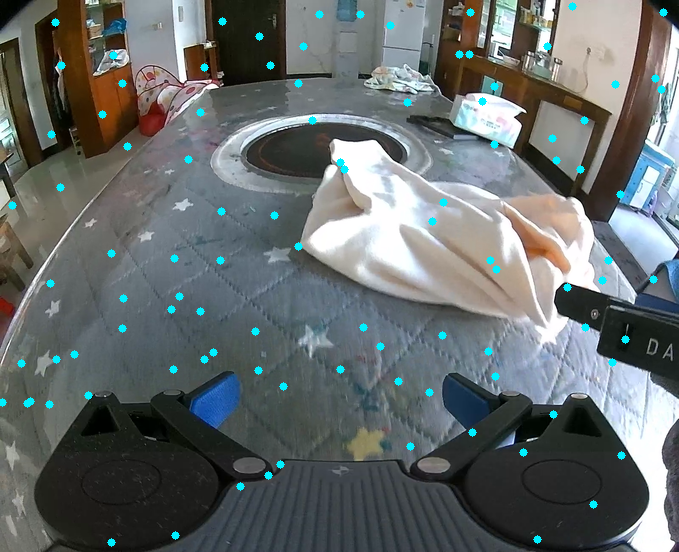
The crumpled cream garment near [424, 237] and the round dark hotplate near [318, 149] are 26.8 cm apart.
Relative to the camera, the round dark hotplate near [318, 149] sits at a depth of 41.4 cm.
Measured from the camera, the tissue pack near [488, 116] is 44.5 cm away.
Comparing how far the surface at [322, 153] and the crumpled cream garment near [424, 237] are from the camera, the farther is the surface at [322, 153].
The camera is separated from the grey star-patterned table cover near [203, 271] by 24.4 cm.
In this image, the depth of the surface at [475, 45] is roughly 269.5 cm.
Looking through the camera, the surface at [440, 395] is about 18.1 cm away.
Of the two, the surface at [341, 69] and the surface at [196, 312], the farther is the surface at [341, 69].
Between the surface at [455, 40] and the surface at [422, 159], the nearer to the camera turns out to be the surface at [422, 159].
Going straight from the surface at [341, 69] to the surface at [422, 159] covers 401.4 cm.
